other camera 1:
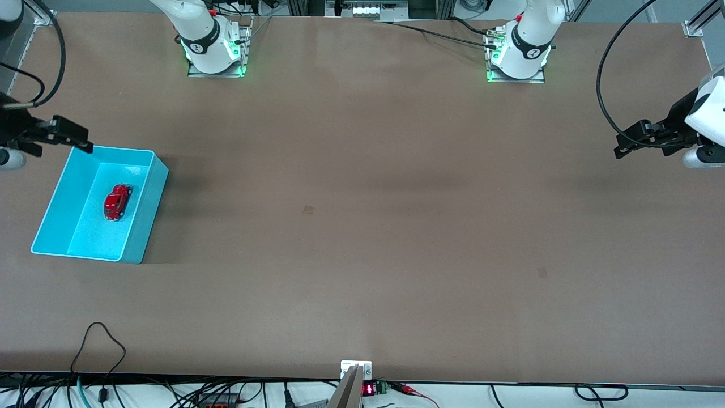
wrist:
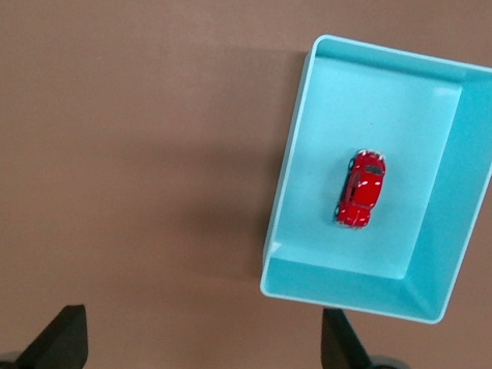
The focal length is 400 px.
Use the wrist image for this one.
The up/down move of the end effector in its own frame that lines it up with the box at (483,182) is 1.2 centimetres up.
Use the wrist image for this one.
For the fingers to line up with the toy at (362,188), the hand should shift 18.4 centimetres to the right.
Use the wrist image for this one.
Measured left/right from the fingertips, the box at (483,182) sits 30.7 centimetres to the right.
